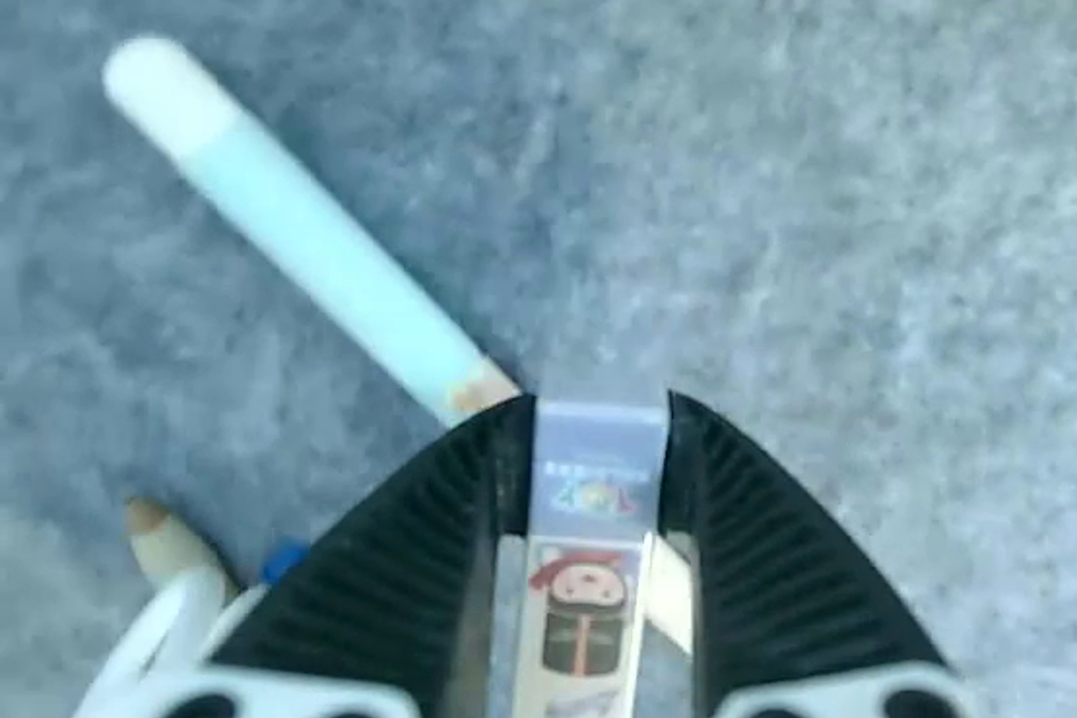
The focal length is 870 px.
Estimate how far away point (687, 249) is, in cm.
13.6
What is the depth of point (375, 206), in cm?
13.3
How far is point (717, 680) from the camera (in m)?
0.08
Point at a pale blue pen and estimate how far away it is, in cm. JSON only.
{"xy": [293, 247], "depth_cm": 12.4}
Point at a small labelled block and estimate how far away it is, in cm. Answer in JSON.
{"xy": [592, 557], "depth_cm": 12.1}
